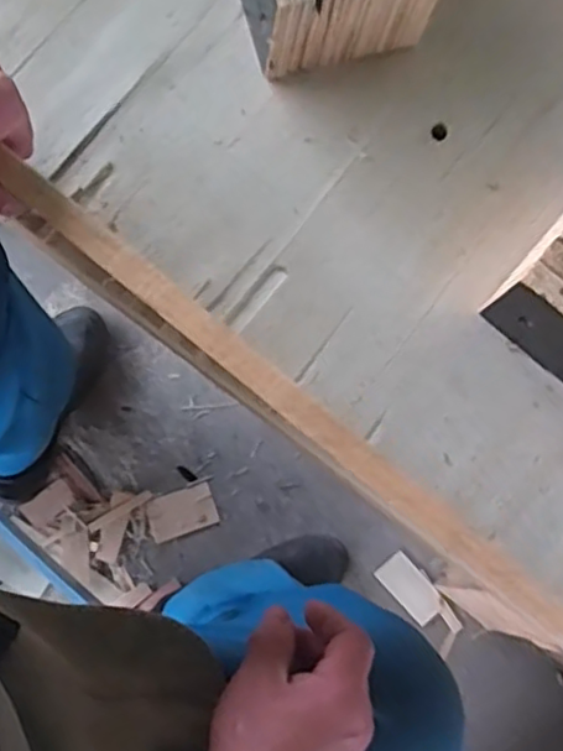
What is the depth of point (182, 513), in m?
1.054
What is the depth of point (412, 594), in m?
1.036
